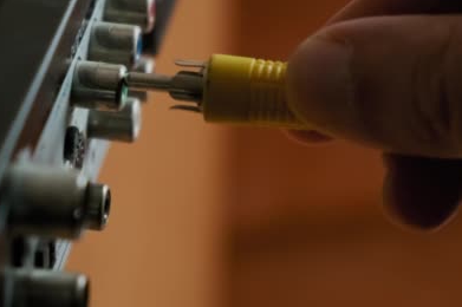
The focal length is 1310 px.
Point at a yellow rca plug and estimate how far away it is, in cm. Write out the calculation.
Pixel: (228, 90)
Edge pixels: (129, 73), (306, 125)
Size in the image = √((306 - 129)² + (125 - 73)²) = 184 px
Actual size ≈ 3.0 cm
Distance from the camera = focal length × actual size / size in the image = 1310 × 3.0 / 184 = 21.4 cm
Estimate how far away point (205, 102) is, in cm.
21.3
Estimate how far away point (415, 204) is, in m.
0.26
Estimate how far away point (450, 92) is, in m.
0.20
